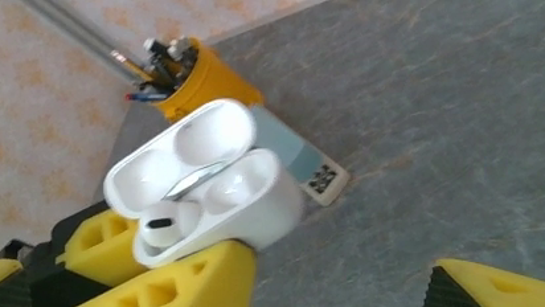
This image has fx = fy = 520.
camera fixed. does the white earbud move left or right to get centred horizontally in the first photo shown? right
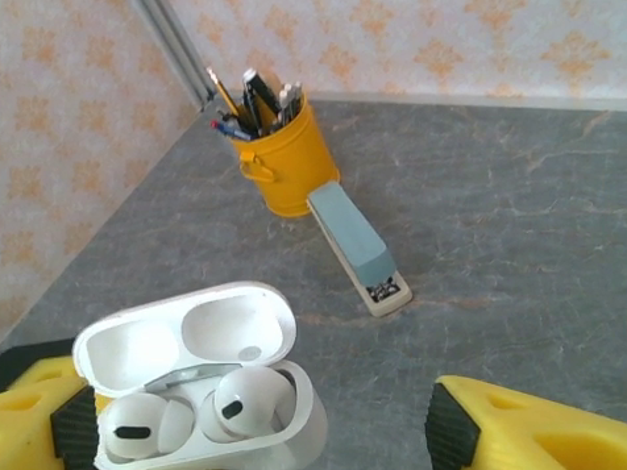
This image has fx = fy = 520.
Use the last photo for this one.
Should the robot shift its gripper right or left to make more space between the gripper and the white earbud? right
